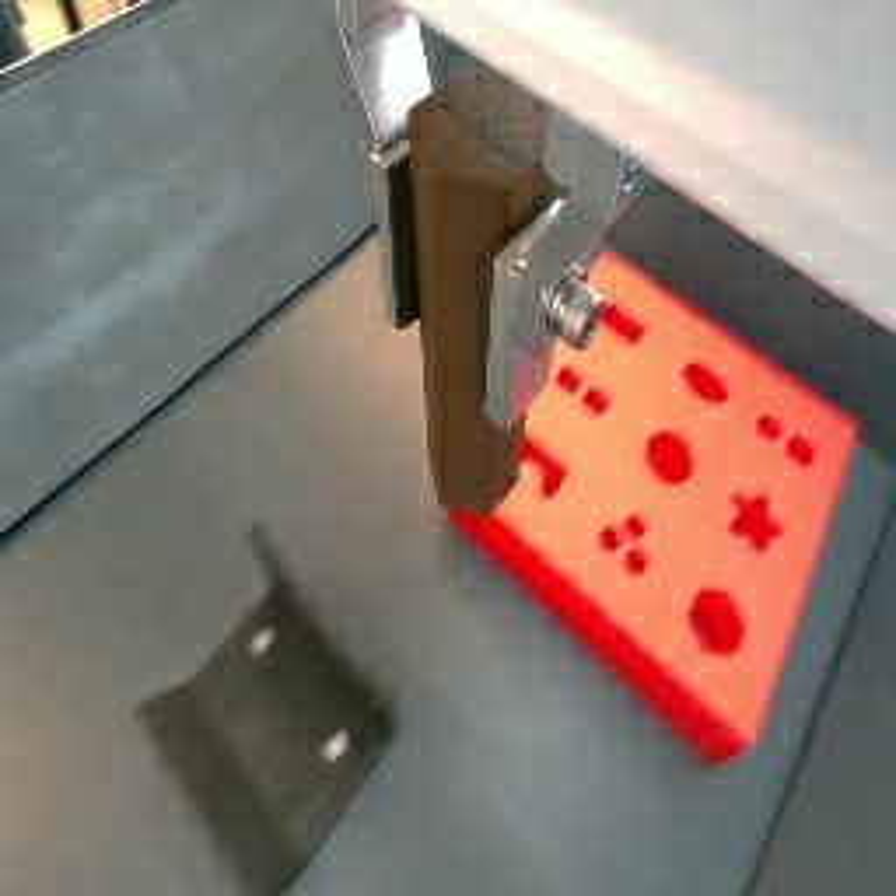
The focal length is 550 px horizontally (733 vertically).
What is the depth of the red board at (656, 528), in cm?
39.6
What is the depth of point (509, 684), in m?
0.382
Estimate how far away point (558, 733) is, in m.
0.370
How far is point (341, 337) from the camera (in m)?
0.507
